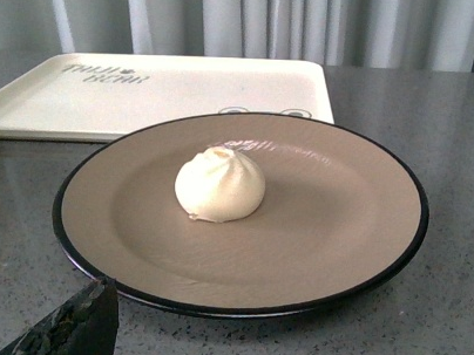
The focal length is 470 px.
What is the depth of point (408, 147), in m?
0.460
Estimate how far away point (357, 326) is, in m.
0.256
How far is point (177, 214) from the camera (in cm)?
31.7
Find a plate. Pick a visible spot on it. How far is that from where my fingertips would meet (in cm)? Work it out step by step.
Where the fingertips would meet: pixel (296, 292), depth ≈ 10.0 cm
Plate: pixel (338, 223), depth ≈ 30.0 cm
Ahead = object depth - fingertip depth = 30.0 - 10.0 = 20.0 cm
Right of the fingertips ≈ 4.3 cm
Down from the fingertips ≈ 0.1 cm
Straight-line distance = sqrt(ahead^2 + right^2 + down^2) = sqrt(20.0^2 + 4.3^2 + 0.1^2) = 20.5 cm
